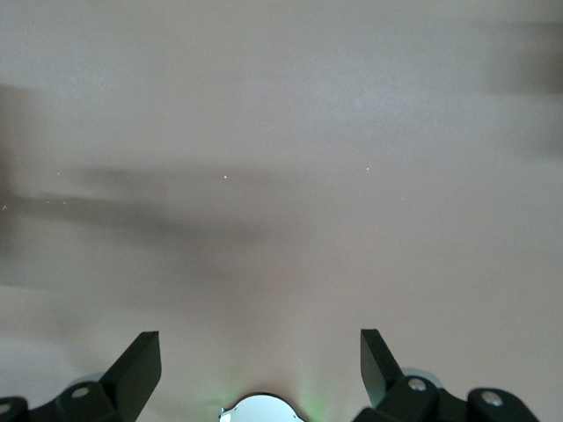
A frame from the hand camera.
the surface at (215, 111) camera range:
577mm.
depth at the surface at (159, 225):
637mm.
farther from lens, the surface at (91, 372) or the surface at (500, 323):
The surface at (91, 372).
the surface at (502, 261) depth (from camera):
605mm.
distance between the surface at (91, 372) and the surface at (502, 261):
863mm.
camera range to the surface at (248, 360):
698mm.
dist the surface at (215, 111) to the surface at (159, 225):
237mm.
